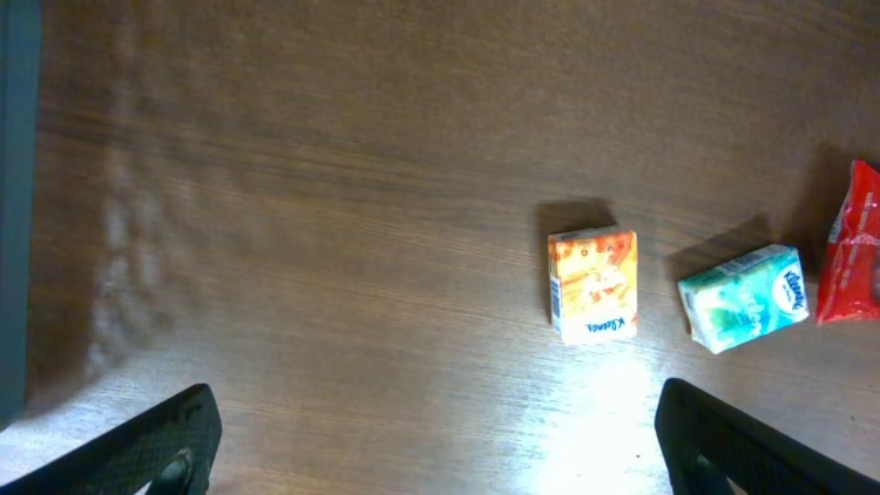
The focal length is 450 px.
Q1. In which lateral direction, left or right, does the packet at (594, 253) sit relative to the gripper?
A1. right

Q2. how far sideways is the red bag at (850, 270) from the tool tip
Measure in inches. Just the number. Use signs: + is left.
A2. -11.5

Q3. Depth to the packet at (594, 253), please. Measure in inches. Just the number.
A3. 11.6

